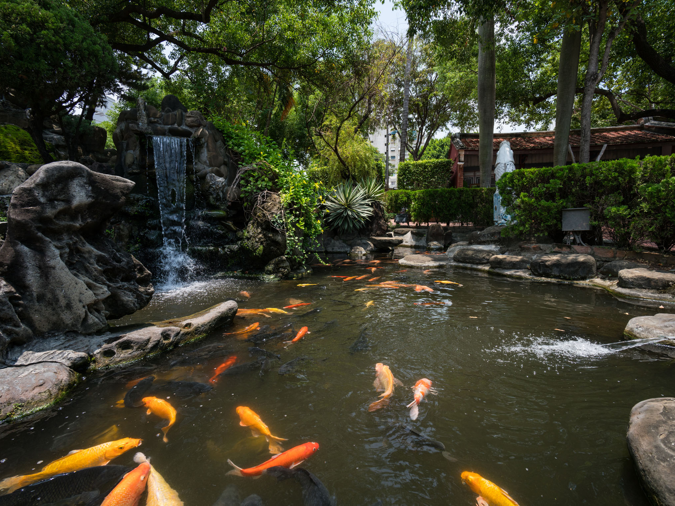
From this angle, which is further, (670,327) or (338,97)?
(338,97)

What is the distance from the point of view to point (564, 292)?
6.82 meters

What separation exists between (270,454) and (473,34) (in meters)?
15.6

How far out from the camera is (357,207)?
14.2 m

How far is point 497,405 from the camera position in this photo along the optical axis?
3082 millimetres

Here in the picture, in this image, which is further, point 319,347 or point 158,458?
point 319,347

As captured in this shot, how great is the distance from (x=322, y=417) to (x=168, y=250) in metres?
7.24

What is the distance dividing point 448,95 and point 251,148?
19.2 meters

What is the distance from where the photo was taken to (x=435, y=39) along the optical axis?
12866 millimetres

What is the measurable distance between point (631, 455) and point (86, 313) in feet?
17.8

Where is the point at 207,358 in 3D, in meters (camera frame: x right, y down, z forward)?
(-1.63, 1.32, 4.15)

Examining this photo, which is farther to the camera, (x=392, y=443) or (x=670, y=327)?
(x=670, y=327)

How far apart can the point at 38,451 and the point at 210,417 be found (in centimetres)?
125

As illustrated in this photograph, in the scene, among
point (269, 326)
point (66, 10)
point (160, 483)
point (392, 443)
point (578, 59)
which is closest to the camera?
point (160, 483)

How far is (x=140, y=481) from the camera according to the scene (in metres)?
2.18

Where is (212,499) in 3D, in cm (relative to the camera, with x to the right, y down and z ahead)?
(-81, 160, 213)

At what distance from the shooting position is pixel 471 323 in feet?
16.9

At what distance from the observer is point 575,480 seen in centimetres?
225

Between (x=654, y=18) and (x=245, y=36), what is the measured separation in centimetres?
1622

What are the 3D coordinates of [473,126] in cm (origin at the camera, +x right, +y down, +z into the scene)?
(1148, -1073, 2789)

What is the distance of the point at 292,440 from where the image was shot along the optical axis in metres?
2.67

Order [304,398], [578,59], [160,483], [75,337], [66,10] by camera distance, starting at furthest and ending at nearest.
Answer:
1. [578,59]
2. [66,10]
3. [75,337]
4. [304,398]
5. [160,483]

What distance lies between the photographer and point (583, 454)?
8.10 feet
